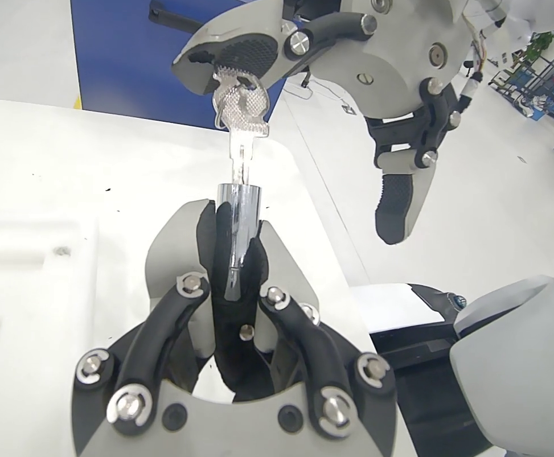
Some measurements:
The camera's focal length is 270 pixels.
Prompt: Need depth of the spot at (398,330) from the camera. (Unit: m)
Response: 0.771 metres

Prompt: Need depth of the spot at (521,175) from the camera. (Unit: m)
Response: 3.374 metres

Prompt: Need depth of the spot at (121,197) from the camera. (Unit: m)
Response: 0.370 metres

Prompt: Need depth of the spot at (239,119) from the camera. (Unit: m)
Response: 0.117 metres

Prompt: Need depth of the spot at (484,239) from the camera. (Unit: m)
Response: 2.127 metres

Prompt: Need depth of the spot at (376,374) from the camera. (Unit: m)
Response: 0.073 metres

